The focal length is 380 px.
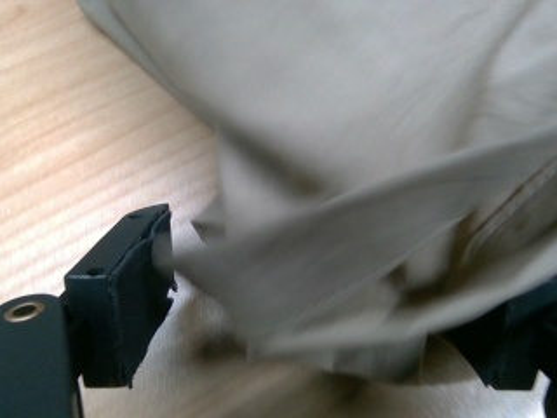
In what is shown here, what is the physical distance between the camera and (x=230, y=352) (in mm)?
101

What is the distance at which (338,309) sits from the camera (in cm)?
9.0

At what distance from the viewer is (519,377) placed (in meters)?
0.07

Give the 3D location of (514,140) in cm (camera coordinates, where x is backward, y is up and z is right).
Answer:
(-11.4, 2.0, 6.9)

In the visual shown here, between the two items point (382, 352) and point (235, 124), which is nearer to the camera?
point (382, 352)

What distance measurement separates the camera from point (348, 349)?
0.277 feet

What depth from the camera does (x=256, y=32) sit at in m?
0.14

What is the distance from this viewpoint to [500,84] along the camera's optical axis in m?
0.14

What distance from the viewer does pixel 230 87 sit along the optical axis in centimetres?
12.8

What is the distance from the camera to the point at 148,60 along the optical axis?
15.6 centimetres

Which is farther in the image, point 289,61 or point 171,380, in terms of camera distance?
point 289,61

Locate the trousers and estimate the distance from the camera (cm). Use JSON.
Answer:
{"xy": [376, 175], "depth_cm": 10.9}

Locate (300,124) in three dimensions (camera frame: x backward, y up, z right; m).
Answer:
(-0.120, 0.027, 0.007)

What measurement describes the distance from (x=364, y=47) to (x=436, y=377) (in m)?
0.11

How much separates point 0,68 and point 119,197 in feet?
0.31

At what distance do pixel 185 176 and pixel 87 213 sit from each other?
0.04m

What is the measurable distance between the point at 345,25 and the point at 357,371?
0.12 m

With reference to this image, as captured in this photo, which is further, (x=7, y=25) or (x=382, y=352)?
(x=7, y=25)
